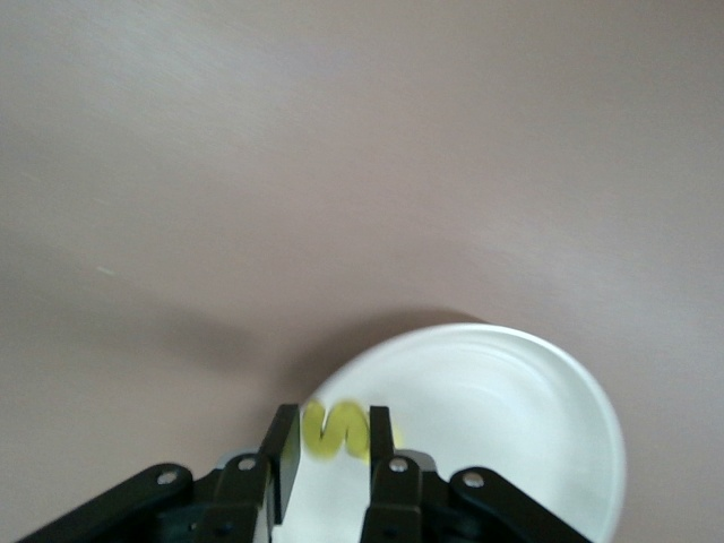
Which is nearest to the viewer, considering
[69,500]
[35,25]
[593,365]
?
[35,25]

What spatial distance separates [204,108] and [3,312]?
5.48 inches

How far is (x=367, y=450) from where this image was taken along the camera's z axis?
202mm

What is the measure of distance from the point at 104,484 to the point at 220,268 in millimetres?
130

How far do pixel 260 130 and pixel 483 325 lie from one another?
15.1 centimetres

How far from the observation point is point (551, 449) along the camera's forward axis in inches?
10.16

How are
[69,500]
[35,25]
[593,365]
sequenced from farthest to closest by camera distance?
[593,365] > [69,500] > [35,25]

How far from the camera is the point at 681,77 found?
0.253 metres

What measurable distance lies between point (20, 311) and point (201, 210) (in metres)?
0.100

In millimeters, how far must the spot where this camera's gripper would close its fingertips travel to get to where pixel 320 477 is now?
88

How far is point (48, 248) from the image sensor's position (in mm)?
210

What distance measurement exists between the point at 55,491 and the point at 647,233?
1.179 feet

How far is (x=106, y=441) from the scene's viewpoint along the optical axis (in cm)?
22.6

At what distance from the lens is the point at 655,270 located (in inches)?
10.44

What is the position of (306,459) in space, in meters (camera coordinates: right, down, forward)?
(-0.031, 0.099, 0.230)

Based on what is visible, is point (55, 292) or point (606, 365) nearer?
point (55, 292)

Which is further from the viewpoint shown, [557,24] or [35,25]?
[557,24]

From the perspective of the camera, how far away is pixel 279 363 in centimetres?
23.5

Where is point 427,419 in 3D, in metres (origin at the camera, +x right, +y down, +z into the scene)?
(0.035, 0.082, 0.244)

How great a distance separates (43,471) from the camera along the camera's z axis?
0.222 m

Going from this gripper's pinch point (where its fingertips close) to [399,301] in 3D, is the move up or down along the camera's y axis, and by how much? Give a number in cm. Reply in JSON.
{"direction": "up", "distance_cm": 4.4}

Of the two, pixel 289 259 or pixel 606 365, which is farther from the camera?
pixel 606 365

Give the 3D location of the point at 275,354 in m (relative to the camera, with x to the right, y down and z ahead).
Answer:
(-0.048, 0.043, 0.234)

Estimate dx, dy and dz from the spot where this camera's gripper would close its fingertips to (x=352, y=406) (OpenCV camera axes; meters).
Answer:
(0.004, 0.009, 0.061)

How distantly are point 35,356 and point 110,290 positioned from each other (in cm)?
4.9

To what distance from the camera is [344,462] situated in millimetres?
238

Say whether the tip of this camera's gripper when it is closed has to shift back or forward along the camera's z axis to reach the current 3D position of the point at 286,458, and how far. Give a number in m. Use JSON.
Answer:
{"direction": "back", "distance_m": 0.025}
